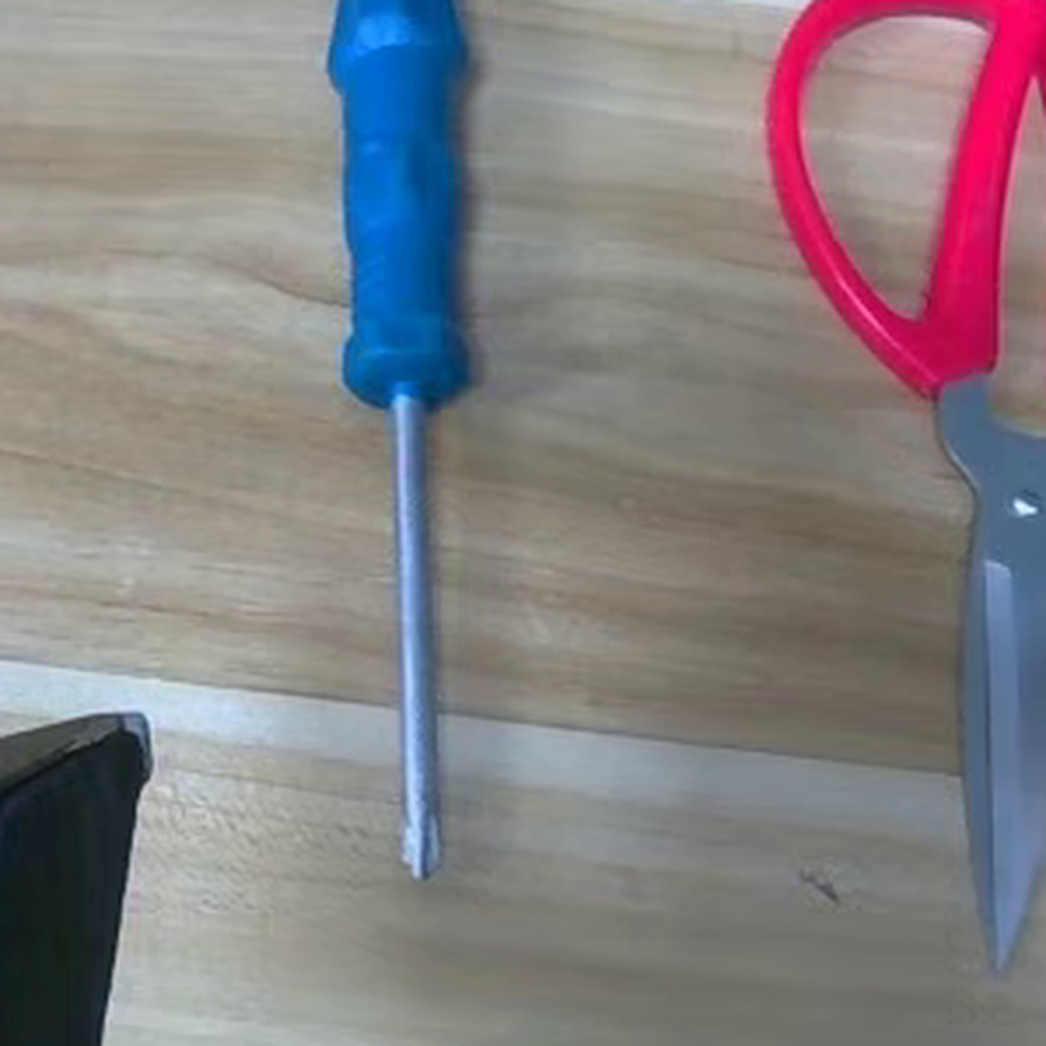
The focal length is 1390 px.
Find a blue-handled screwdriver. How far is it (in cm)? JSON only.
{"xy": [400, 40], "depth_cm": 18.9}
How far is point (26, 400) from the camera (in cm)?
19.0
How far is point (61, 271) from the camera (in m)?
0.197
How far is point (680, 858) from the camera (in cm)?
18.0
